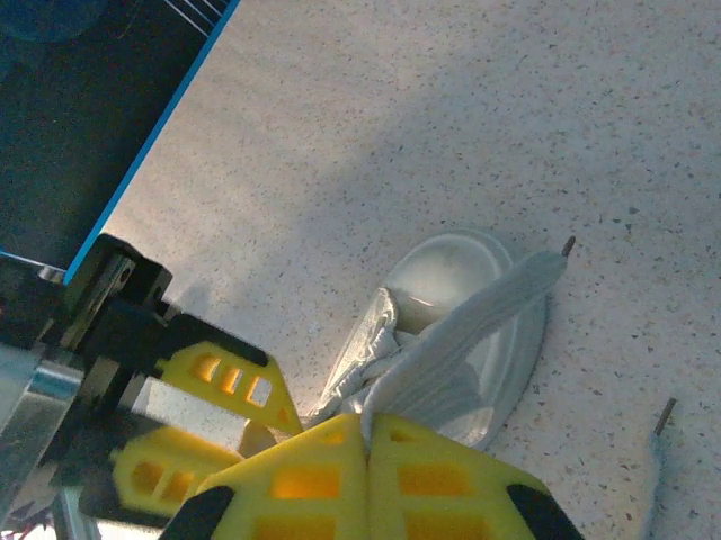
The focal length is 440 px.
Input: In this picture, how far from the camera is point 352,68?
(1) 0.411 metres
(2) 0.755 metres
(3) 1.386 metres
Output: 1
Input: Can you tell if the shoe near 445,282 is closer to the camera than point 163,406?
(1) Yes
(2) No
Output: 1
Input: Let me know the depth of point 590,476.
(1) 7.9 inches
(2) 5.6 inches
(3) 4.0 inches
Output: 1
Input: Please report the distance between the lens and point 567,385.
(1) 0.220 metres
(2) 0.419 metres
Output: 1
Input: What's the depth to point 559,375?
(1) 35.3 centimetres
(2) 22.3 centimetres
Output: 2
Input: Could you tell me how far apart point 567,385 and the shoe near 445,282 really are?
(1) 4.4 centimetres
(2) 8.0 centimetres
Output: 2
